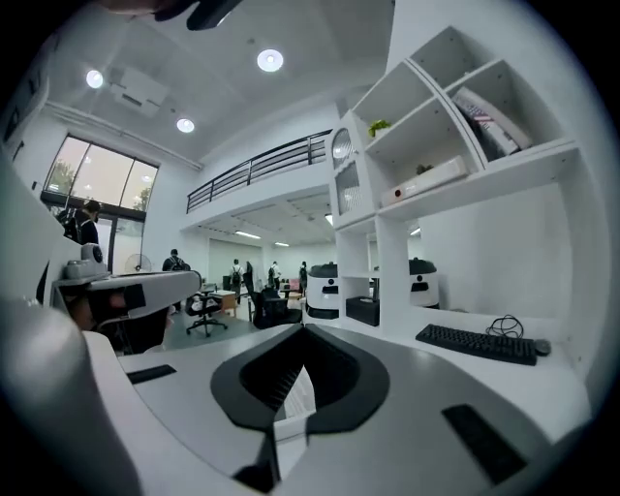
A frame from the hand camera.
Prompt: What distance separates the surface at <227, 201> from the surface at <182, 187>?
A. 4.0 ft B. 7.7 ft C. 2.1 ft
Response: B

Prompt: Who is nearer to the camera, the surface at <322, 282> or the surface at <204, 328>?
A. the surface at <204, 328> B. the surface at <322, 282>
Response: B

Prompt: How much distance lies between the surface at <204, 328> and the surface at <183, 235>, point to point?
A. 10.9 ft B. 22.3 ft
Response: A

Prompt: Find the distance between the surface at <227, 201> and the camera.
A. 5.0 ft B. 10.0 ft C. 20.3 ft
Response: B

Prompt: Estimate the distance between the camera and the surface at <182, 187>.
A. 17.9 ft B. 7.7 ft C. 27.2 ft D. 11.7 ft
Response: D

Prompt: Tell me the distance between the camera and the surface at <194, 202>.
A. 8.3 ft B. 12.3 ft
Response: B

